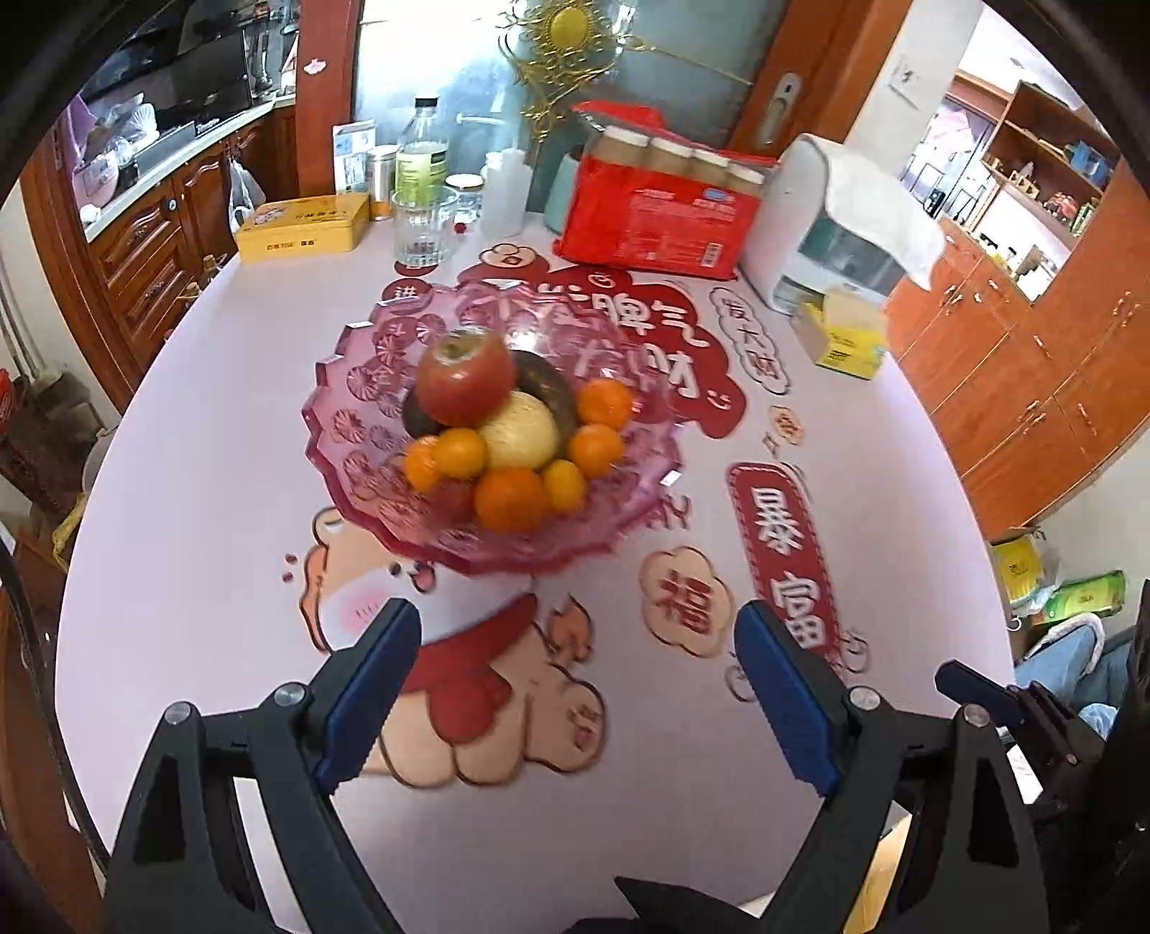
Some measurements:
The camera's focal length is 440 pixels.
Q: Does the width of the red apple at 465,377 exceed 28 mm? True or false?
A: true
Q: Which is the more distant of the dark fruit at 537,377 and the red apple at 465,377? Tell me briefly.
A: The dark fruit is further.
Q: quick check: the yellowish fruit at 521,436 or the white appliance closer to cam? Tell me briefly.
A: The yellowish fruit, by the look of it.
